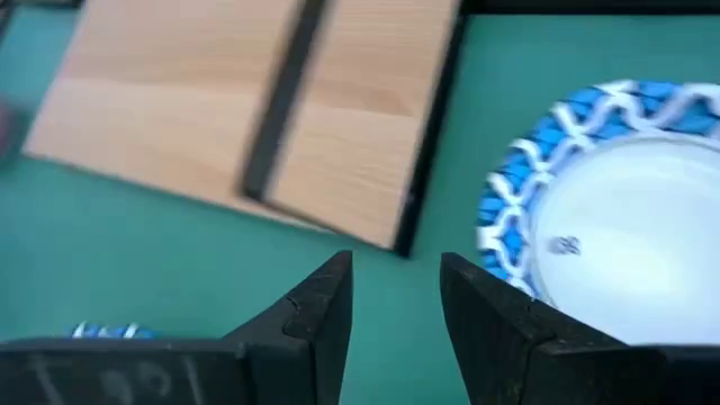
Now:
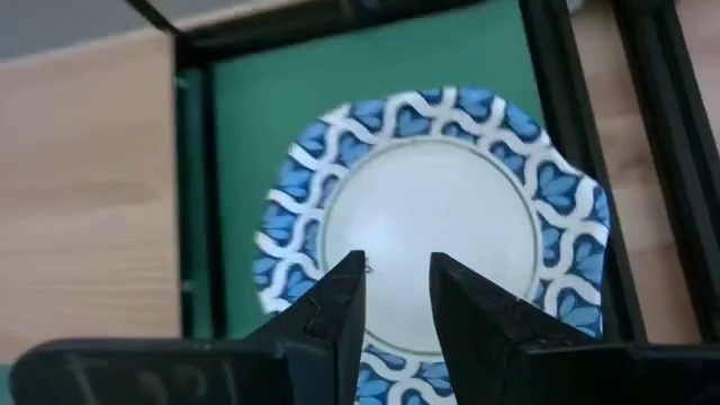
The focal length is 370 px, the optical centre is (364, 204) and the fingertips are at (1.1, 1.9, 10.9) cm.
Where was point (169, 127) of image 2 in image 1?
[438, 55]
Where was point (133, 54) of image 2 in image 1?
out of view
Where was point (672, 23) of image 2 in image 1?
out of view
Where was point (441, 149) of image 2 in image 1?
[709, 156]
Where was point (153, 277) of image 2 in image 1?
[387, 179]
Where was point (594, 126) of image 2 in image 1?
out of view
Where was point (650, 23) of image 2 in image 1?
out of view
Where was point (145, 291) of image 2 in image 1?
[379, 191]
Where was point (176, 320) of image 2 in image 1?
[396, 222]
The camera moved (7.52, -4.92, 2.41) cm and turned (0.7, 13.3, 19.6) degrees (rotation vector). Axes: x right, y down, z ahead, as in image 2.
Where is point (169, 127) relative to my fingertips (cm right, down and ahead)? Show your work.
Same point in image 1: (438, 55)
Lens distortion: small
With the camera's turn undone = (438, 55) rotated by (-0.7, -13.3, -19.6) degrees = (300, 59)
Shift in x = 300 − 169 = 131 px
Pixels from centre = 300 − 364 = -64 px
Depth = (focal length × move right − pixels from centre × move ahead) / shift = (370 × 7.52 − (-64) × 2.41) / 131 = (2782.4 − (-154.24)) / 131 = 2936.64 / 131 = 22.4 cm
Right of the camera ≈ -12.0 cm
Down from the camera ≈ -4.7 cm
Offset = (right, down, depth) − fingertips = (-12.0, -4.7, 22.4) − (1.1, 1.9, 10.9) = (-13.1, -6.6, 11.5) cm
Is that point where the fingertips would close? no
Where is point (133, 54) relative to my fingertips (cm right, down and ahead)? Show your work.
Same point in image 1: out of view, so can't triangulate
Depth ≈ 23.5 cm
Right of the camera ≈ -14.9 cm
Down from the camera ≈ -9.7 cm
Offset = (right, down, depth) − fingertips = (-14.9, -9.7, 23.5) − (1.1, 1.9, 10.9) = (-16.0, -11.6, 12.6) cm
Is that point where the fingertips would close? no
